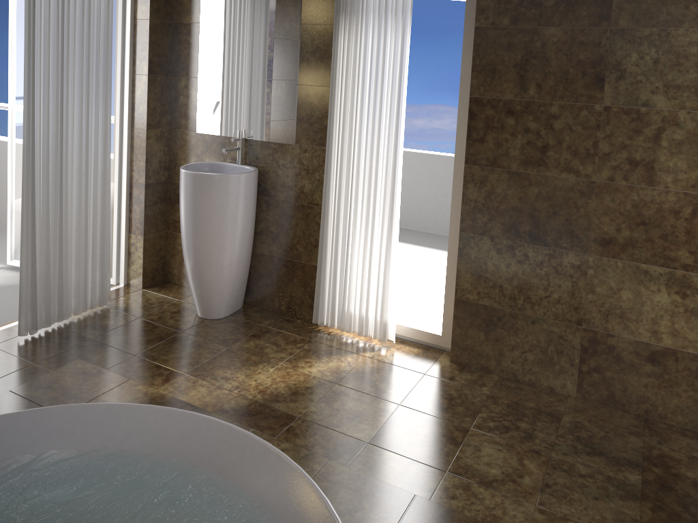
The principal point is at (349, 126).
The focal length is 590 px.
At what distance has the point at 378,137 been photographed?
324cm

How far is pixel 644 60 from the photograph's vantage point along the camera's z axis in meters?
2.65

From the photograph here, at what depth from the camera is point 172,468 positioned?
2.07 meters

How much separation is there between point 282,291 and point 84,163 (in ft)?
4.58

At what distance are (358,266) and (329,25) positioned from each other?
4.56 ft

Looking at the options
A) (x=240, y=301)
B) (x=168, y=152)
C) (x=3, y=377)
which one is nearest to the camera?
(x=3, y=377)

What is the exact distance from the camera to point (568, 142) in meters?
2.82

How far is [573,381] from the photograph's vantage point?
286cm

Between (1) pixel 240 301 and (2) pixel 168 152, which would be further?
(2) pixel 168 152

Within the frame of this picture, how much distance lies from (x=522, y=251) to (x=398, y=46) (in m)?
1.24

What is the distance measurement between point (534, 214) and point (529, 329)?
1.92ft

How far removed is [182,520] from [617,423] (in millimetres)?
1925

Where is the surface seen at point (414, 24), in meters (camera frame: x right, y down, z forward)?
(1.95, -3.06, 17.68)

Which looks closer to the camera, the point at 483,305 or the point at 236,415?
the point at 236,415

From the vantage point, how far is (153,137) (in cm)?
390

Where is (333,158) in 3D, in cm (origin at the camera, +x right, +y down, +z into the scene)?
(-9, 19, 341)

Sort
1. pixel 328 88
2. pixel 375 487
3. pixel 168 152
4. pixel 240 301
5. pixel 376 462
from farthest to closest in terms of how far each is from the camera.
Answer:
pixel 168 152
pixel 240 301
pixel 328 88
pixel 376 462
pixel 375 487

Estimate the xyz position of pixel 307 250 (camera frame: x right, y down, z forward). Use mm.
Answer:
(-248, 747, 3543)

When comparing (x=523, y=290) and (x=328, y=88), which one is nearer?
(x=523, y=290)

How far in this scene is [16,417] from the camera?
2.13m

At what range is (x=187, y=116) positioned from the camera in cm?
394

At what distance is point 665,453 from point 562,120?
4.83 feet

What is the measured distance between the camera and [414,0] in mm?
17604
